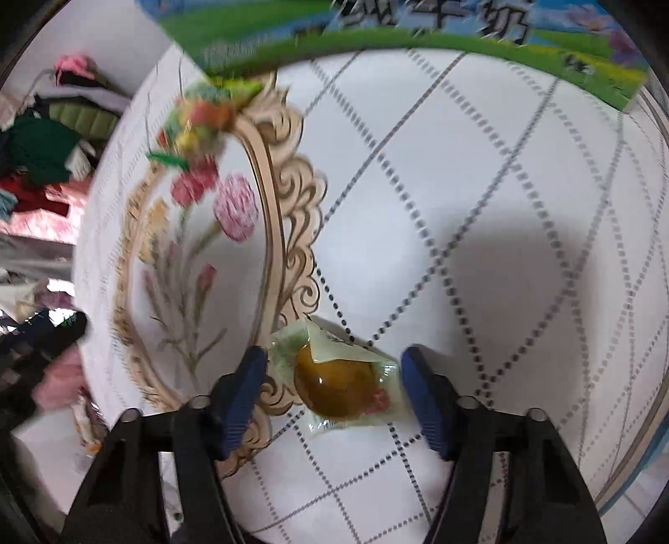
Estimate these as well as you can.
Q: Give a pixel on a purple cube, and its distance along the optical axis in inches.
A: Not found.
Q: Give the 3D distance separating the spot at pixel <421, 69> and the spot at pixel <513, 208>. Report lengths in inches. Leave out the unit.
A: 3.6
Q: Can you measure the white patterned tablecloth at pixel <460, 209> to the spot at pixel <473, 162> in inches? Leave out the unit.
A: 0.9
